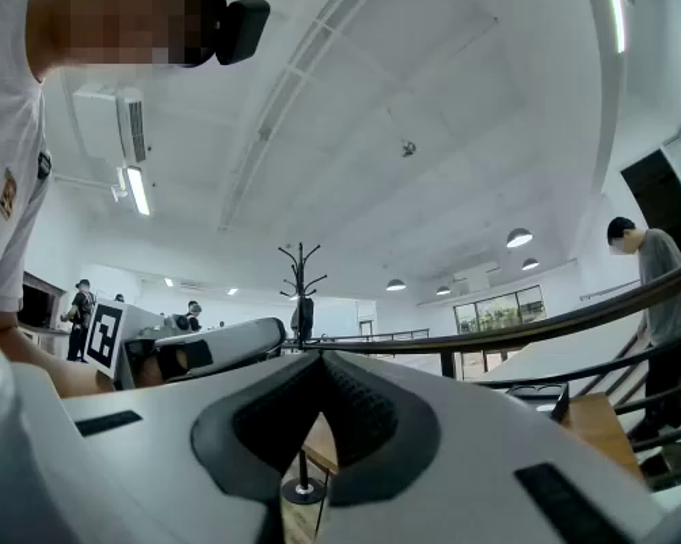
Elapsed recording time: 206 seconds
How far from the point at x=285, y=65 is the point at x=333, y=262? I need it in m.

5.24

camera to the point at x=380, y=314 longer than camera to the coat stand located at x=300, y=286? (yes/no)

Yes

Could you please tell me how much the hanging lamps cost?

Can't tell from the photo.

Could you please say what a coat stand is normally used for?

It is normally used for hanging coats, hats and bags.

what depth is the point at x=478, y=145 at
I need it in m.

2.99

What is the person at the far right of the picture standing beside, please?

A dark railing.

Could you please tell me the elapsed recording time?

206 seconds.

